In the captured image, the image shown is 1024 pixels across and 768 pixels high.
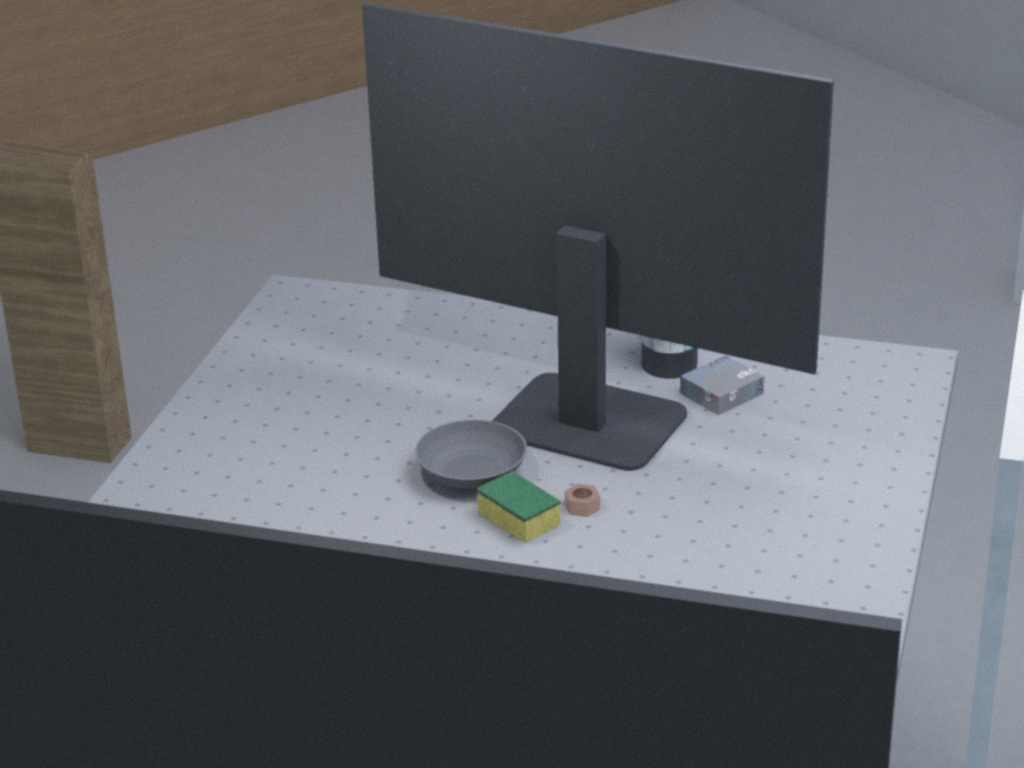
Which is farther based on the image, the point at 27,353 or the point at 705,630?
the point at 27,353

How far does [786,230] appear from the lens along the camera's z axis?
7.814ft

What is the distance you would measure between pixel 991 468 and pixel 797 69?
7.029 feet

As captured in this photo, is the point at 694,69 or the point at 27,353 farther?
the point at 27,353

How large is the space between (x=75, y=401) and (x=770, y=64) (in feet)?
8.70

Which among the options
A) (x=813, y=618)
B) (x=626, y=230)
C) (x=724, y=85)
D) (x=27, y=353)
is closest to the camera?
(x=813, y=618)

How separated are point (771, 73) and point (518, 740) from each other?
30.89 inches

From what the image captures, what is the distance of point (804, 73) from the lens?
596.0 cm

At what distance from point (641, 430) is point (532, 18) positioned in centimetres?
376.2

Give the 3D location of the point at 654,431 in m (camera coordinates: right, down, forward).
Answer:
(0.181, 0.060, 2.618)

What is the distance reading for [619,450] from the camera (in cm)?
258.1

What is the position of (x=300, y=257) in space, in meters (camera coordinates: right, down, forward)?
(-0.515, -0.308, 5.027)

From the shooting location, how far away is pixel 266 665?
2.20 meters

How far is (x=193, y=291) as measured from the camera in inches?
192.41

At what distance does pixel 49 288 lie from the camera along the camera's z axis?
405.4 cm

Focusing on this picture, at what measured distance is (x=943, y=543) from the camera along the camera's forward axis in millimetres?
3924

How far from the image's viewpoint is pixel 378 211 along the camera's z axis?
2.65m
